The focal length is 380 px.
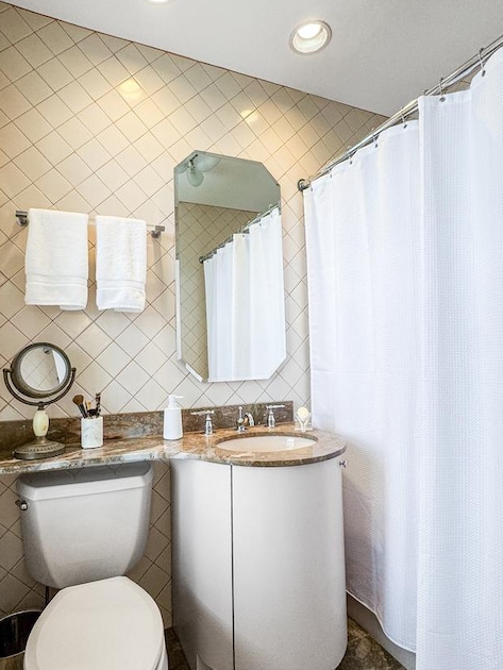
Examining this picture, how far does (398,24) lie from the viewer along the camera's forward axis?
5.54 feet

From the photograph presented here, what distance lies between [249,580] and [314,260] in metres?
1.39

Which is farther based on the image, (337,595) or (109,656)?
(337,595)

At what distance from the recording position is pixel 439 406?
1.20 metres

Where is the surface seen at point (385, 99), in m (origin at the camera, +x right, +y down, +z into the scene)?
(0.72, -1.29, 2.18)

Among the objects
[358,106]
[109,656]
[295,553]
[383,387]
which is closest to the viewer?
[109,656]

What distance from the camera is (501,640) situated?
1060 mm

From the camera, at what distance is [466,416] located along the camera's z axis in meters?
1.20

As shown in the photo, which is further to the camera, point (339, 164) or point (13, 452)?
point (339, 164)

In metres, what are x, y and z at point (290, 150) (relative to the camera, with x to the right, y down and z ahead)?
(0.19, -0.96, 2.01)

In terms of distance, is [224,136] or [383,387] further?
[224,136]

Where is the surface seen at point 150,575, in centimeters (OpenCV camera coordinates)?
(-43, 101, 151)

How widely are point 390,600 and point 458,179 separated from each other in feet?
4.82

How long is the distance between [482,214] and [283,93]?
4.41 ft

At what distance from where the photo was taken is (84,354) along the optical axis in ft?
4.78

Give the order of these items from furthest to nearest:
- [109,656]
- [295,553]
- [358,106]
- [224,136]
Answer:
[358,106], [224,136], [295,553], [109,656]

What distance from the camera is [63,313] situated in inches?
56.4

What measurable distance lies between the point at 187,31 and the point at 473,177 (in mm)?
1309

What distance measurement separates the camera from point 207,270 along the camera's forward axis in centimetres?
172

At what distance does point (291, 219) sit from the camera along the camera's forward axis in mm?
1993

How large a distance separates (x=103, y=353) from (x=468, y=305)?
1.30 metres

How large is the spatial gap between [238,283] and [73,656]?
147cm

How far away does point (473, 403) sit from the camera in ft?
3.91
